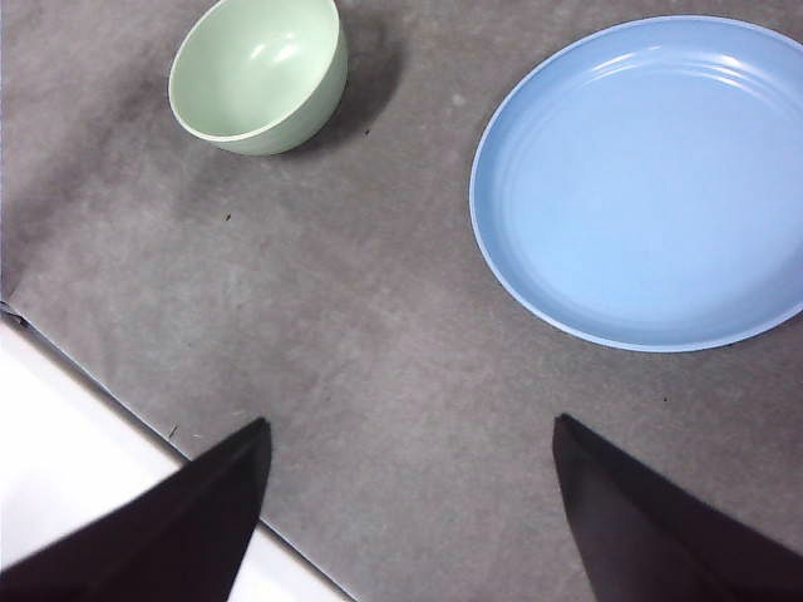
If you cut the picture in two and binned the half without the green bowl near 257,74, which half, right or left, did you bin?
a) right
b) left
a
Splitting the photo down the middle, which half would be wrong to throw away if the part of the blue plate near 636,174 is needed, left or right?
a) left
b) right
b
